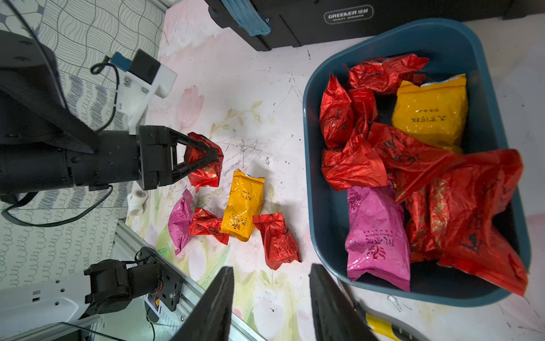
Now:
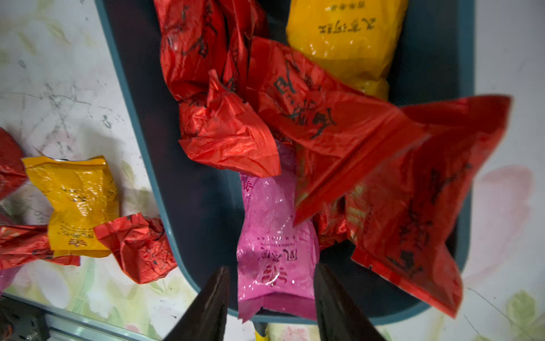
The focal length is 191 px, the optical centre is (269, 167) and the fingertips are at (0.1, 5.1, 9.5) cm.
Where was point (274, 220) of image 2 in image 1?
[377, 220]
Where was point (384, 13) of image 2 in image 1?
[451, 113]
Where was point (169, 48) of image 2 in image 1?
[329, 125]
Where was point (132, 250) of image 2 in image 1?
[269, 236]
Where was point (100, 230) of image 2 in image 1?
[255, 218]
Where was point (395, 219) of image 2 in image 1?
[465, 220]
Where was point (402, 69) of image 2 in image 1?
[470, 141]
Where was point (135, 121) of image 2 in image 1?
[307, 155]
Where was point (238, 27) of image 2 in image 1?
[365, 118]
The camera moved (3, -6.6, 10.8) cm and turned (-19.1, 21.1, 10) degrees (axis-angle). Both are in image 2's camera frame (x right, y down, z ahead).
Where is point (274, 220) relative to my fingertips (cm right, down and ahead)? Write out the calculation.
In image 1: (377, 220)
Lens distortion: small
Corrected for the turn = (377, 220) rotated by (19.1, -21.1, -10) degrees = (297, 141)
Disparity in y = 141 − 220 = -79 px
Pixels from centre = 141 − 167 = -26 px
Depth = (focal length × move down − pixels from centre × move ahead) / disparity = (191 × (-6.6) − (-26) × 10.8) / (-79) = (-1260.6 − (-280.8)) / (-79) = -979.8 / (-79) = 12.4 cm
Right of the camera ≈ 0.3 cm
Down from the camera ≈ 3.2 cm
From the fingertips = (right, down, depth) − fingertips = (0.3, 3.2, 12.4) − (0.1, 5.1, 9.5) = (0.2, -1.9, 2.9) cm
Between the fingers? no
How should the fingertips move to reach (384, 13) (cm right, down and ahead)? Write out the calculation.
In image 1: (451, 113)
Lens distortion: small
Corrected for the turn = (451, 113) rotated by (19.1, -21.1, -10) degrees = (351, 33)
Disparity in x = 351 − 384 = -33 px
Pixels from centre = 351 − 269 = 82 px
Depth = (focal length × move right − pixels from centre × move ahead) / disparity = (191 × 3 − 82 × 10.8) / (-33) = (573 − 885.6) / (-33) = -312.6 / (-33) = 9.5 cm
Right of the camera ≈ 5.7 cm
Down from the camera ≈ -7.1 cm
From the fingertips = (right, down, depth) − fingertips = (5.7, -7.1, 9.5) − (0.1, 5.1, 9.5) = (5.6, -12.2, 0.0) cm
Between the fingers? no
